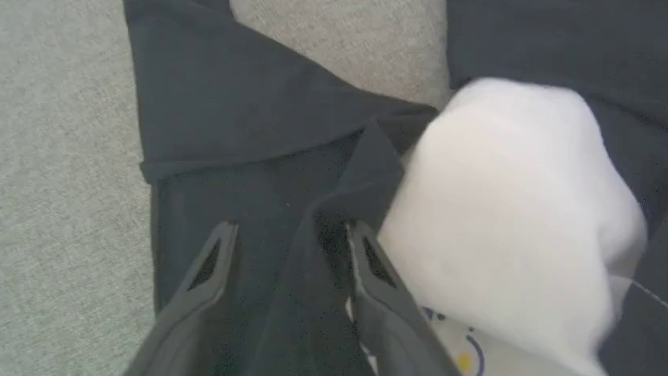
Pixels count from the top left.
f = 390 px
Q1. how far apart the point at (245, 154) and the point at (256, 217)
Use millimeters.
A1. about 27 mm

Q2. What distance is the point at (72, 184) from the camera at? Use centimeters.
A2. about 16.4 cm

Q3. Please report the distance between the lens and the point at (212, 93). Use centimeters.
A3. about 16.5 cm

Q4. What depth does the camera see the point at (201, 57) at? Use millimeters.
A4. about 168 mm

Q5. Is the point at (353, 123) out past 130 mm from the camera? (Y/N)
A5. Y

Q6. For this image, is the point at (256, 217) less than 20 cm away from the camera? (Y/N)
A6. Y

